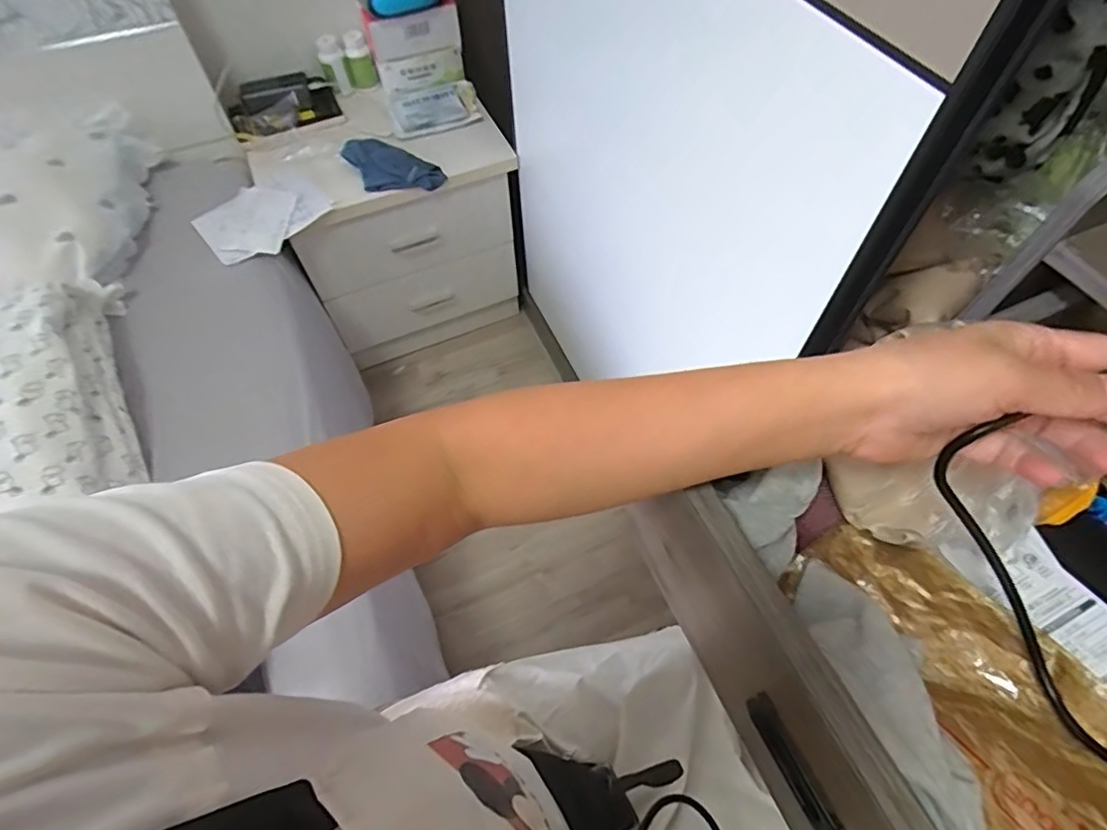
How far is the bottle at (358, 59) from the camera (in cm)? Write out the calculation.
Endpoints: (350, 30), (368, 89)
Physical size ≈ 12.9 cm
Size in pixels = √((368 − 350)² + (89 − 30)²) = 62 px
Focal length ≈ 560 px
Depth = focal length × physical size ÷ size in pixels = 560 × 12.9 ÷ 62 = 116.5 cm
